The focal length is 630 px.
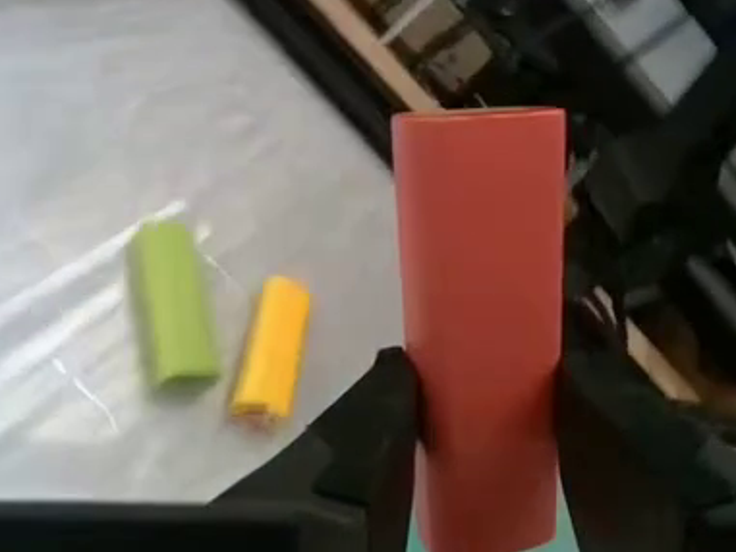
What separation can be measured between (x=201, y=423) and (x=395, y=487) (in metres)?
0.20

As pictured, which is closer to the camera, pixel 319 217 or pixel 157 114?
pixel 157 114

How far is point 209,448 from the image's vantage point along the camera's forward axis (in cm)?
25.3

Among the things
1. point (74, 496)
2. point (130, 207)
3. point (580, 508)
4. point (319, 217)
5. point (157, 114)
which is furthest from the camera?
point (319, 217)

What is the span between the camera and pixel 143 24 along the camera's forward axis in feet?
1.24

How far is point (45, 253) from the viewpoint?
0.835ft

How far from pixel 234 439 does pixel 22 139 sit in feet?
0.52

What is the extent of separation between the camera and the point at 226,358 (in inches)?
11.16

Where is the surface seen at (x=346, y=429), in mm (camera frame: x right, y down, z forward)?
(-2, 19, 76)

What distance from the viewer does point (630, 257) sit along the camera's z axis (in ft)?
1.45

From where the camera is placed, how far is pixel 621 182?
0.43m

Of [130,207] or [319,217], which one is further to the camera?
[319,217]

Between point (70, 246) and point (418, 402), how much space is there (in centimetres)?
21.6

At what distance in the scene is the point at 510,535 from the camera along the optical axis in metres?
0.10

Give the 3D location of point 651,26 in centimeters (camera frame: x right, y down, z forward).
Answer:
(32.9, -29.0, 70.2)

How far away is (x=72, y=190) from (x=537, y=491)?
24.9cm

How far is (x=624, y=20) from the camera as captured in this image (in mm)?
710

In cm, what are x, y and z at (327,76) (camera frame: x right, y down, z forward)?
(-3.0, -15.0, 47.3)

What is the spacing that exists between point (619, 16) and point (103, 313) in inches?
27.00

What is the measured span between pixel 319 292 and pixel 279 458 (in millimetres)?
280

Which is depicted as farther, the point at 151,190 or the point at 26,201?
the point at 151,190

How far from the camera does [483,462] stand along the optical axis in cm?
9.6

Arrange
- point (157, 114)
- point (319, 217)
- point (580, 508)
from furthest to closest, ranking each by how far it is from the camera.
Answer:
1. point (319, 217)
2. point (157, 114)
3. point (580, 508)
